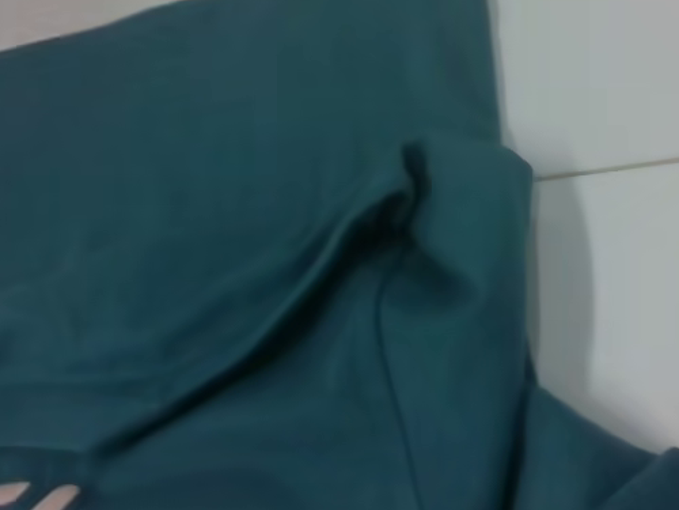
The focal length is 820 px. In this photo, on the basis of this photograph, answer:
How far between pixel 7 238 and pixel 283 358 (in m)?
0.19

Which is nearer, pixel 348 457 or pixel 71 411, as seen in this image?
pixel 348 457

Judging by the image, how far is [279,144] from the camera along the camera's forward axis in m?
0.41

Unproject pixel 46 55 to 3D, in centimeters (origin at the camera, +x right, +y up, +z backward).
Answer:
(-18.6, 12.8, -53.6)

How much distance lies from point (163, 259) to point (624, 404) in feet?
0.70

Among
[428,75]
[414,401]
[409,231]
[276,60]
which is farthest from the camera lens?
[276,60]

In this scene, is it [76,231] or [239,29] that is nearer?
[76,231]

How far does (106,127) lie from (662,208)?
30.0cm

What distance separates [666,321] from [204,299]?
187 mm

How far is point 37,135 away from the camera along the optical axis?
0.48 m

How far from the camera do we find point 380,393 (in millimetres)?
298

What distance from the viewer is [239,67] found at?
457mm

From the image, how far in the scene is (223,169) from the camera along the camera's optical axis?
0.41 meters

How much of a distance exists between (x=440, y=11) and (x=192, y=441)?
0.25 m

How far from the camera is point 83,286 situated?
39.1cm

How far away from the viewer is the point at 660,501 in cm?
23.1

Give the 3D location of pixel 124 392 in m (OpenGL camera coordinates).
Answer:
(-0.087, -0.056, -0.341)

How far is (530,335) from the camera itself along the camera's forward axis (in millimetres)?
297

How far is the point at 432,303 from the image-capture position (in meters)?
0.29

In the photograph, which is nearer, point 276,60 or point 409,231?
point 409,231

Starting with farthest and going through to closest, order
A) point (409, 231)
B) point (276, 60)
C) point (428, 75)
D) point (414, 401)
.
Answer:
point (276, 60) → point (428, 75) → point (409, 231) → point (414, 401)

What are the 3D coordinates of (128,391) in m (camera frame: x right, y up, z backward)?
(-0.086, -0.055, -0.341)

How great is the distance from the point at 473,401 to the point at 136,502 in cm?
13.1
